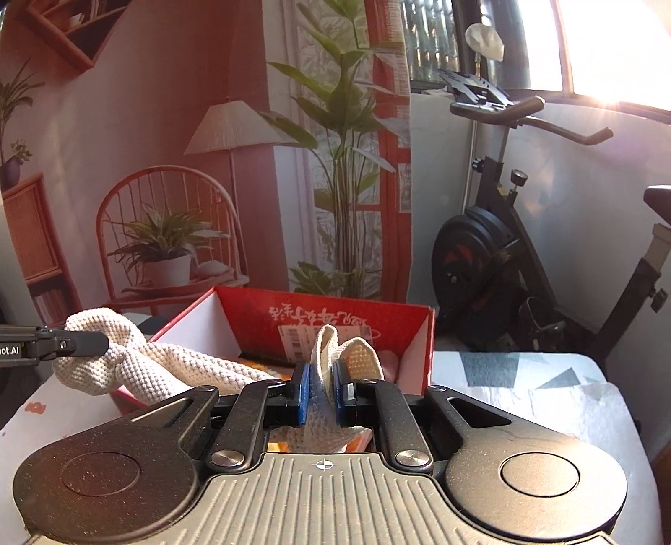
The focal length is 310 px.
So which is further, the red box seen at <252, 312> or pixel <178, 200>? pixel <178, 200>
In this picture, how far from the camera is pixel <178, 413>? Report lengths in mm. 79
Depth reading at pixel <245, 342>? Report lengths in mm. 475
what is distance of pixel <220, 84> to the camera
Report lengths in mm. 617
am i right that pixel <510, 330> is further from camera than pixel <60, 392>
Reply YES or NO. YES
